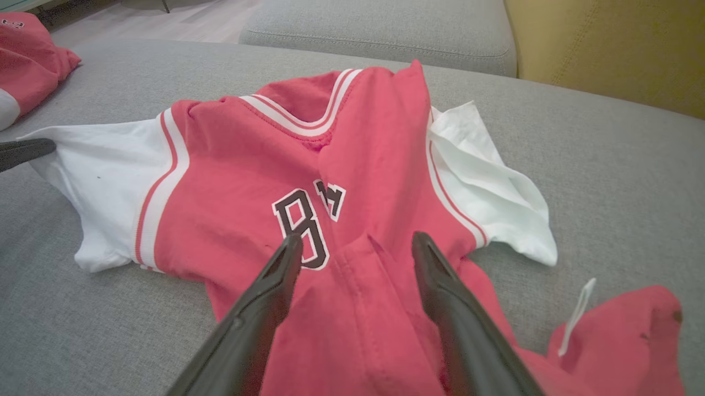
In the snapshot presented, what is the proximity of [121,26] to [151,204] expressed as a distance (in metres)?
2.136

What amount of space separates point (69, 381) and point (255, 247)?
12.6 cm

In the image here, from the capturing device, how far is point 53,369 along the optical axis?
0.143 meters

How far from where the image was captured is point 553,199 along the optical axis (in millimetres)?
192

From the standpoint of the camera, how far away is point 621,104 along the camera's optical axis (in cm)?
29.5

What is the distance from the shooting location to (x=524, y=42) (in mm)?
502

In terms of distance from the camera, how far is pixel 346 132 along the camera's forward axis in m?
0.169

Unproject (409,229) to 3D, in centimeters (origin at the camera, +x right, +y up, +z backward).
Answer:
(3.0, -0.5, -14.4)

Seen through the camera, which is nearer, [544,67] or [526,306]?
[526,306]

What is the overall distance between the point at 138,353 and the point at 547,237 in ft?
0.793

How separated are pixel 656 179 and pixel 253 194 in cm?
31.6

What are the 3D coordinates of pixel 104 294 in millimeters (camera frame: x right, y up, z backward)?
(-152, -46, -162)

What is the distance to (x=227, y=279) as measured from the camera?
5.73 inches

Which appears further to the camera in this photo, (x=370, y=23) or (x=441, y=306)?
(x=370, y=23)

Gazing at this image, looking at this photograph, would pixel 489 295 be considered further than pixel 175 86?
No

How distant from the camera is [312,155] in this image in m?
0.190

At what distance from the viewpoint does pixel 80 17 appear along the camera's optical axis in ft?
5.437
